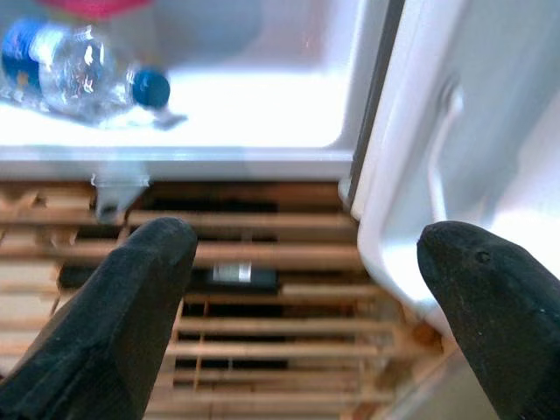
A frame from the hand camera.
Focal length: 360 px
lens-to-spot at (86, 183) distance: 11.1 inches
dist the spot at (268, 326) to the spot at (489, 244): 12.8 inches
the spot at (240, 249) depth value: 9.6 inches
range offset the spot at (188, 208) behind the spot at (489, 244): 8.4 inches
